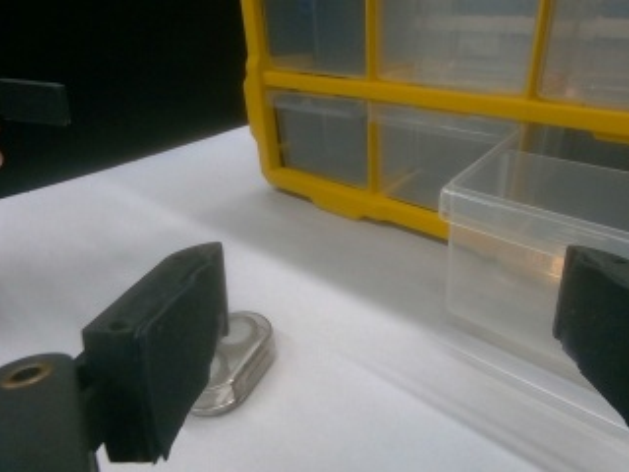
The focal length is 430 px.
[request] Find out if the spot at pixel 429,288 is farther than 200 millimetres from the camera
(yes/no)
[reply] yes
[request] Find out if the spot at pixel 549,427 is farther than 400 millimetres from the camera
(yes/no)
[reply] no
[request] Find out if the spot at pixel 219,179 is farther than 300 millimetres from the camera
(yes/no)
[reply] yes
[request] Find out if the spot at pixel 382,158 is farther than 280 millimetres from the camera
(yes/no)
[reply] yes
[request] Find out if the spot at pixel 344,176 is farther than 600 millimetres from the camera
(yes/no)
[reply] no
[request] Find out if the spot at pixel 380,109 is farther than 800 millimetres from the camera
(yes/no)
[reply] no
